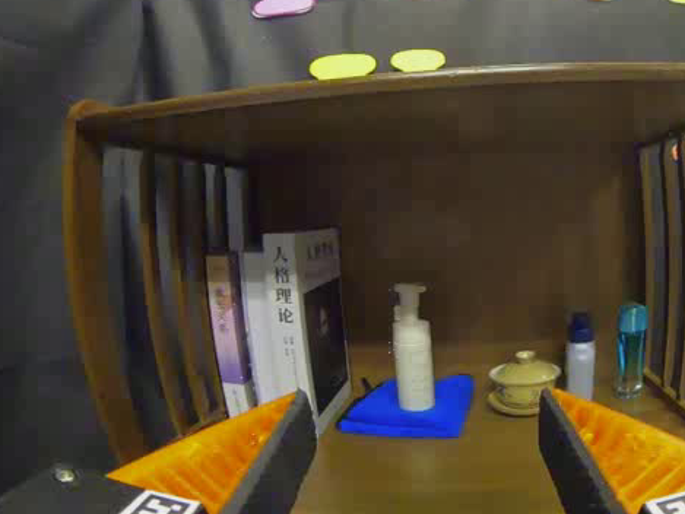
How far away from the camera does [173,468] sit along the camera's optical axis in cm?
10.3

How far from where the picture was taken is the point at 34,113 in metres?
0.831

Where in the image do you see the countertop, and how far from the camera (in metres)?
(434,485), 0.388 metres

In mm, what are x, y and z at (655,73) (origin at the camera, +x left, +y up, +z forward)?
(-184, 122, 220)

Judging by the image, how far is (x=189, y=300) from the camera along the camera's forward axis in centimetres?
49.9

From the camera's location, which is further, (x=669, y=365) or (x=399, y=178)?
(x=399, y=178)

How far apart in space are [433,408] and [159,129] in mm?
433

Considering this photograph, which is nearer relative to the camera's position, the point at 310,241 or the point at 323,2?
the point at 310,241

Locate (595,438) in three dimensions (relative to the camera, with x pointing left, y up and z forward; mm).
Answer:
(-65, -60, 110)

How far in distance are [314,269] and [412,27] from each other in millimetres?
795

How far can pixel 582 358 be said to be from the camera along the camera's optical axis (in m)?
0.464

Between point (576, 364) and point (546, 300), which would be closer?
point (576, 364)

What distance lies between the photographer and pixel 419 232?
0.610m

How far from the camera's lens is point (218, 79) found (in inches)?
41.97

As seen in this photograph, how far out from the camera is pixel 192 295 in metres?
0.508

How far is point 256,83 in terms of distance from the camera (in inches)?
42.21

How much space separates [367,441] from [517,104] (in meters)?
0.415

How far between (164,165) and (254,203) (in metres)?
0.199
